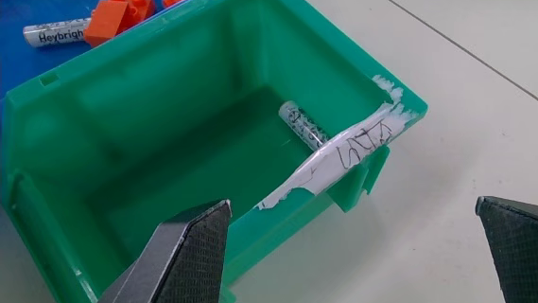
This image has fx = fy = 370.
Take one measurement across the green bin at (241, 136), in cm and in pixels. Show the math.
Actual size ≈ 19.3 cm
Opposite edges: (27, 245), (380, 66)
Size in the image = √((380 − 27)² + (245 − 66)²) = 396 px
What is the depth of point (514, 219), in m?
0.09
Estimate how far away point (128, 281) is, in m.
0.06
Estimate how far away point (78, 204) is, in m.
0.21
